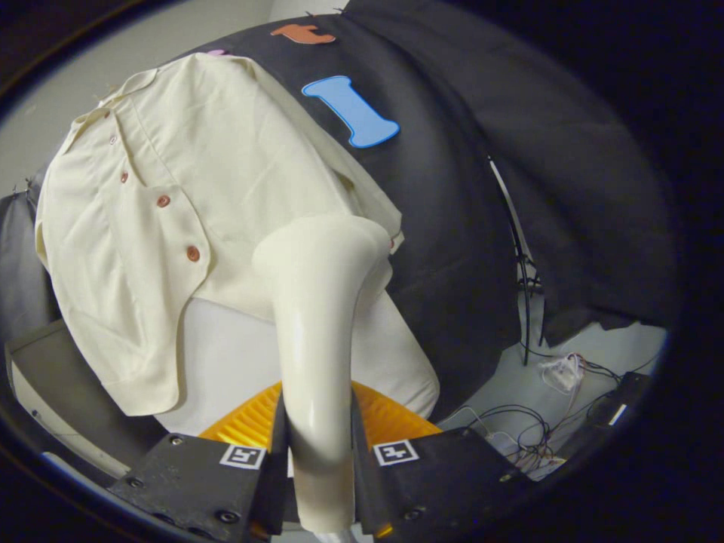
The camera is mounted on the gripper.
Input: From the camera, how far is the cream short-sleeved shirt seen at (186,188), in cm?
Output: Maybe 18.5 cm.
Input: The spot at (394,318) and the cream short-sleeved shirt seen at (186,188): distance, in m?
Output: Roughly 0.243 m in a straight line.
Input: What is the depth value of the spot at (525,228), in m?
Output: Close to 0.733 m.
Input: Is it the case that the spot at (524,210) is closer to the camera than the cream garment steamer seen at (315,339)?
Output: No
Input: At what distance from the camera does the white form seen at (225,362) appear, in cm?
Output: The white form seen at (225,362) sits about 18.6 cm away.
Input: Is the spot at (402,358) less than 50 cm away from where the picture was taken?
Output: Yes
